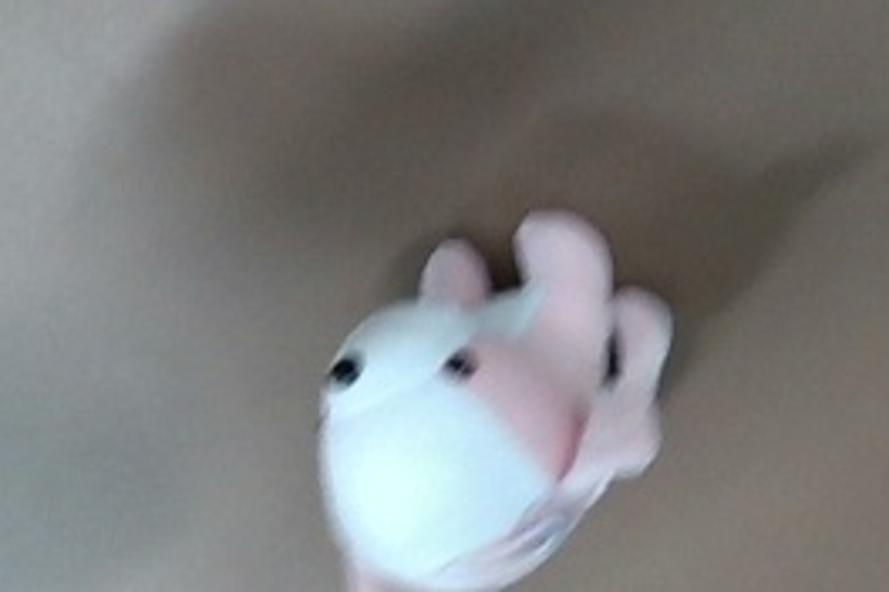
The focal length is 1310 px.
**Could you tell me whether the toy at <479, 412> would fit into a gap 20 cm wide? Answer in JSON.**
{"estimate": true}

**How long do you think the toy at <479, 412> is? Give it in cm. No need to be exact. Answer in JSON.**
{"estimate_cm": 16}

